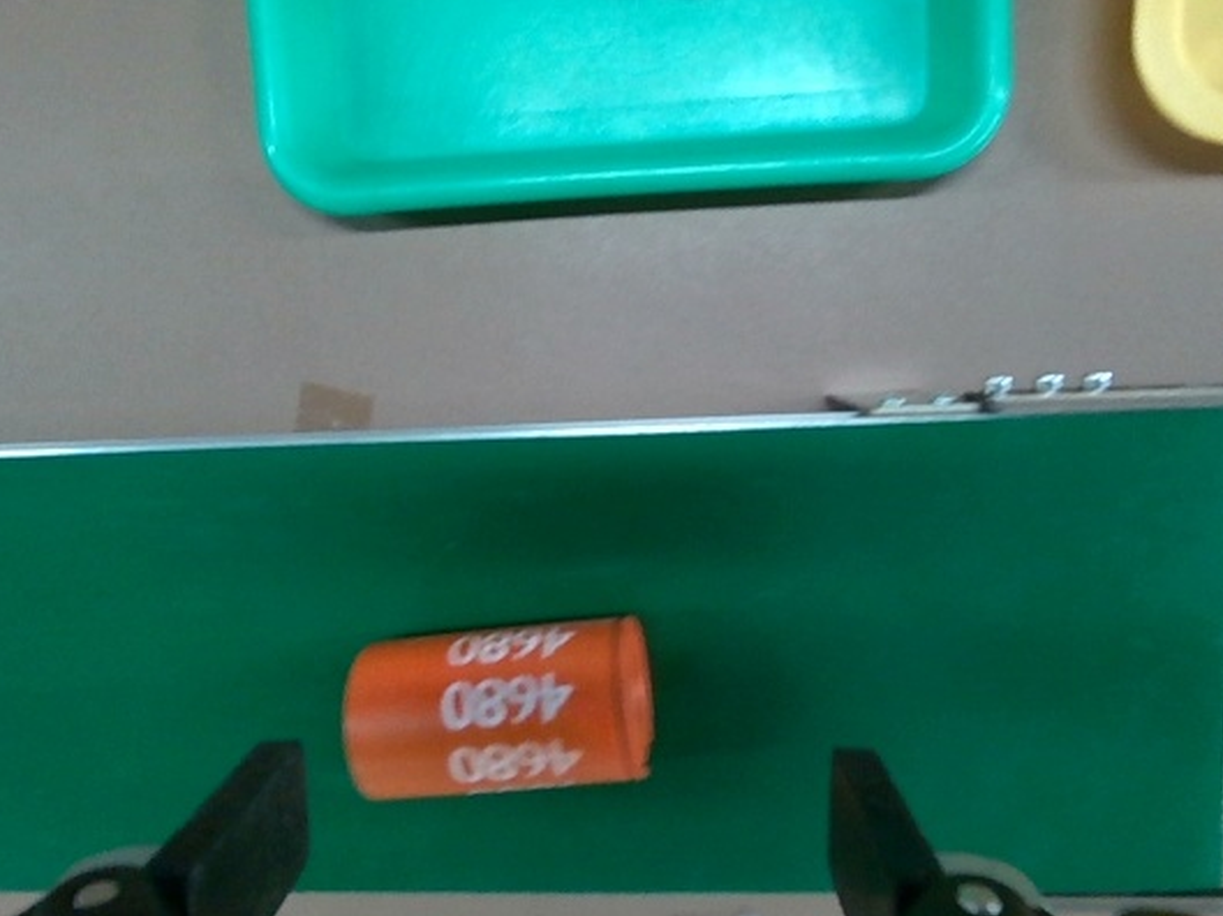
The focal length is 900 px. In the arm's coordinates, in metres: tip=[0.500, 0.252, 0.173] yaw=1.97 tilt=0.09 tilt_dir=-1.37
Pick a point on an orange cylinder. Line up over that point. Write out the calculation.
Orange cylinder: pixel (539, 706)
Spot straight below the gripper: (613, 651)
Gap right in the image ≈ -0.018 m
Gap up in the image ≈ -0.013 m
Image right, in the arm's axes = (cos(yaw), sin(yaw)) = (cos(1.97), sin(1.97)) = (-0.389, 0.921)
Image up, in the arm's axes = (-sin(yaw), cos(yaw)) = (-0.921, -0.389)
Move = gap right × image right + gap up × image up = -0.018 × (-0.389, 0.921) + (-0.013) × (-0.921, -0.389) = (0.019, -0.012) m
New position = tip + move = (0.500, 0.252) + (0.019, -0.012) = (0.519, 0.240) m
Distance to move = √(0.019² + (-0.012)²) = 0.022 m
Lined up before the move (within 0.02 m)? 0.022 ≥ 0.02, so no
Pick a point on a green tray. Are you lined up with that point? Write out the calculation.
Green tray: pixel (477, 47)
Spot straight below the gripper: (613, 651)
Gap right in the image ≈ -0.057 m
Gap up in the image ≈ 0.187 m
Image right, in the arm's axes = (cos(yaw), sin(yaw)) = (cos(1.97), sin(1.97)) = (-0.389, 0.921)
Image up, in the arm's axes = (-sin(yaw), cos(yaw)) = (-0.921, -0.389)
Move = gap right × image right + gap up × image up = -0.057 × (-0.389, 0.921) + 0.187 × (-0.921, -0.389) = (-0.150, -0.125) m
New position = tip + move = (0.500, 0.252) + (-0.150, -0.125) = (0.350, 0.127) m
Distance to move = √((-0.150)² + (-0.125)²) = 0.195 m
Lined up (within 0.02 m)? 0.195 ≥ 0.02, so no
